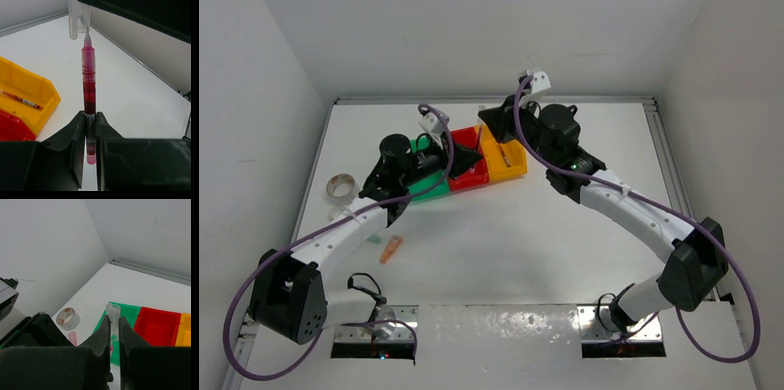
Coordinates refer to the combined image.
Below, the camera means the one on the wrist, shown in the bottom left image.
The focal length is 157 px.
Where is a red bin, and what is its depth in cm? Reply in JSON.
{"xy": [157, 326], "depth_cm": 50.9}
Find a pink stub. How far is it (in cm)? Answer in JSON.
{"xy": [73, 337], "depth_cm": 59.3}
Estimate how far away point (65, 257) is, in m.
0.767
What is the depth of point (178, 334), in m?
0.396
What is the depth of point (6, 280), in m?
0.155
